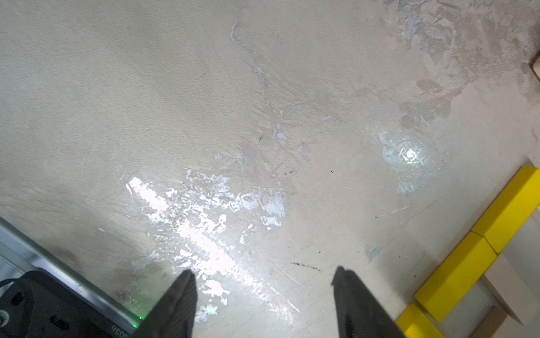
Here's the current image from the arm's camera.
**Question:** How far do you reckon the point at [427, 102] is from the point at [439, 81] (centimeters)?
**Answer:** Best guess: 2 centimeters.

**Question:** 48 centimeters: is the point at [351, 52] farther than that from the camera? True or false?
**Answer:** False

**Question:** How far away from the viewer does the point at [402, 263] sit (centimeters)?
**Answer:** Around 27 centimeters.

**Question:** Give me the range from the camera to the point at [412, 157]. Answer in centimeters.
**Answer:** It's roughly 25 centimeters from the lens.

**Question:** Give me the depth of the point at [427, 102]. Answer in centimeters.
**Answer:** Estimated at 24 centimeters.

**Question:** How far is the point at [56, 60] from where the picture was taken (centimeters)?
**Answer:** Estimated at 19 centimeters.

